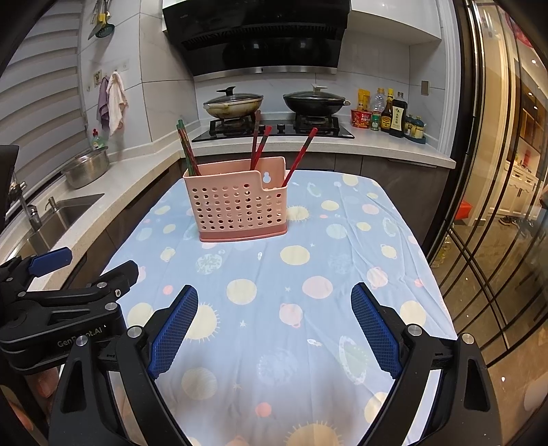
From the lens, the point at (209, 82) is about 110.3 centimeters away.
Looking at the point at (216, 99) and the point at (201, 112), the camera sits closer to the point at (216, 99).
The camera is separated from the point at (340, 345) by 25.1 centimeters.
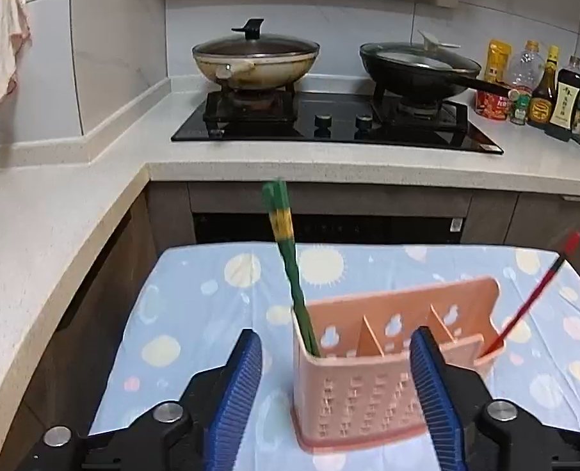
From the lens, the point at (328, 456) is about 32.7 centimeters away.
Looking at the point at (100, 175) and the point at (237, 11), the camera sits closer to the point at (100, 175).
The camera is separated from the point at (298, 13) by 109.1 centimeters.
